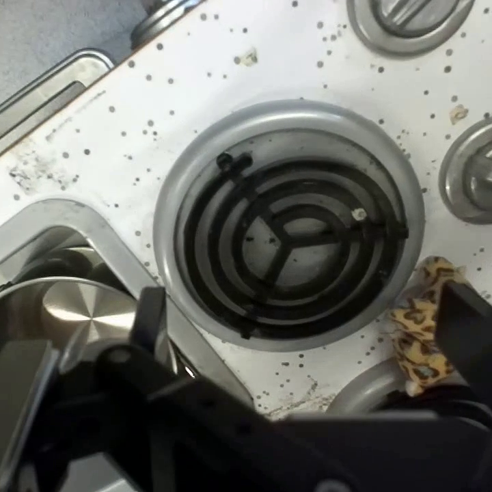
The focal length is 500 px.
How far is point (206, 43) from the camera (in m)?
0.23
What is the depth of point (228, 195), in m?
0.25
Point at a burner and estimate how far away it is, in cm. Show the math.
Pixel: (302, 212)
Opposite edges: (183, 240), (397, 258)
Size in pixels = √((397 - 183)² + (258 - 240)²) = 215 px
Actual size ≈ 11.1 cm
Depth = focal length · actual size / size in pixels = 500 · 11.1 / 215 = 25.8 cm
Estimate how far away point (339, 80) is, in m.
0.24
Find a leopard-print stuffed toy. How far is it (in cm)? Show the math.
Pixel: (424, 363)
Opposite edges: (413, 396), (434, 256)
Size in pixels = √((434 - 413)² + (396 - 256)²) = 142 px
Actual size ≈ 7.5 cm
Depth = focal length · actual size / size in pixels = 500 · 7.5 / 142 = 26.4 cm
